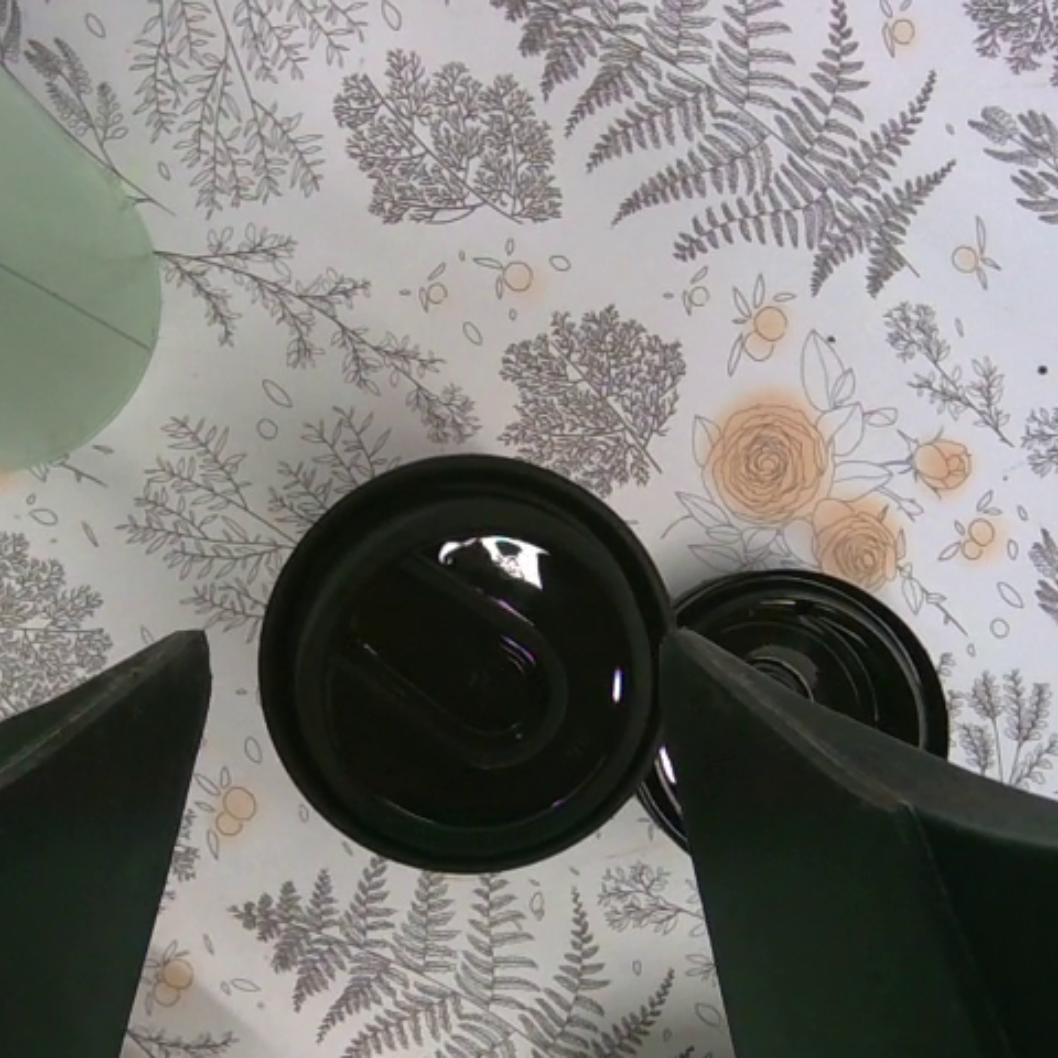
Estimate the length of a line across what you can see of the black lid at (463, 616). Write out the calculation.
Real span ≈ 8.5 cm
Edges: (463, 457), (463, 869)
Span in pixels = 869 - 457 = 412 px
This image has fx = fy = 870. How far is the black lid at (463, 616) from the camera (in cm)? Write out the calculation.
Depth = focal length · real span / span in pixels = 870 · 8.5 / 412 = 17.9 cm
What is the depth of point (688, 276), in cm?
27.1
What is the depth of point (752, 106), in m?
0.27
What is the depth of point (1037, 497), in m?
0.28
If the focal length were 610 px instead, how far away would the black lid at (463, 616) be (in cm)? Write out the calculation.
Depth = focal length · real span / span in pixels = 610 · 8.5 / 412 = 12.6 cm
